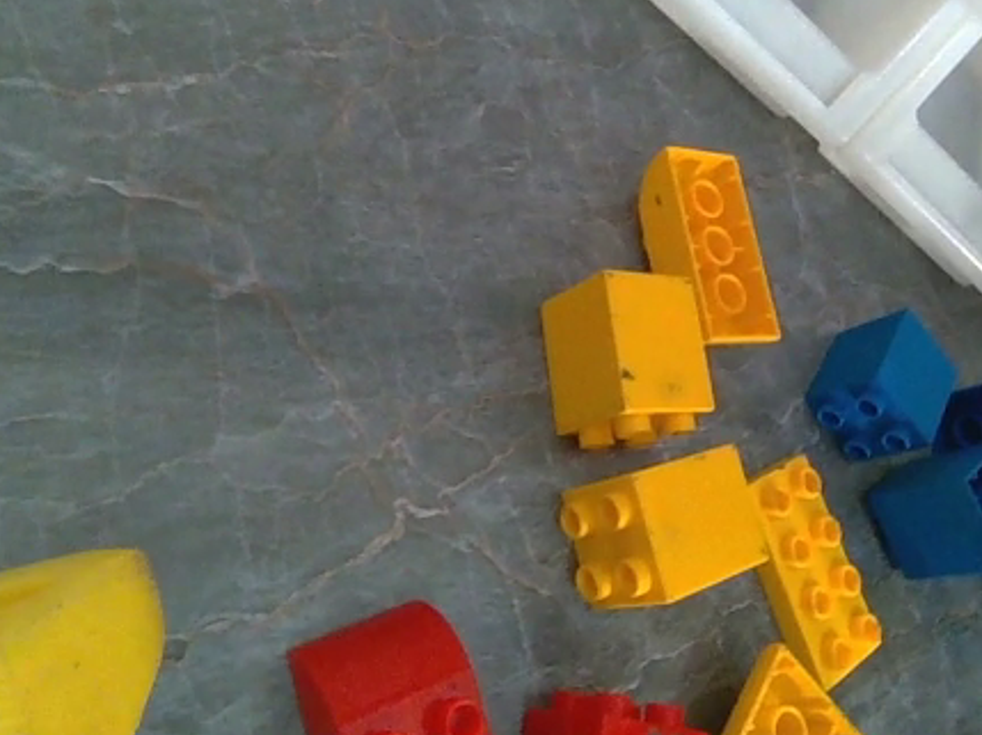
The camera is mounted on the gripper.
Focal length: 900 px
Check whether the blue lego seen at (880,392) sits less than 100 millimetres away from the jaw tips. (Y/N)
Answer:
N
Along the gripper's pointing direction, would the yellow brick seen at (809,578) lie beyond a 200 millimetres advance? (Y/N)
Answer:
N
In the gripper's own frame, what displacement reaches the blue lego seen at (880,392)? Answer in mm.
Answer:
94 right, 97 down, 179 forward
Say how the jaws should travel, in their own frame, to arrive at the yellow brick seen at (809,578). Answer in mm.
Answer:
67 right, 136 down, 137 forward
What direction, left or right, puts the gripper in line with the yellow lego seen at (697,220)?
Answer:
right
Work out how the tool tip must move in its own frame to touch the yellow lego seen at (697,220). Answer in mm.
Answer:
33 right, 42 down, 195 forward
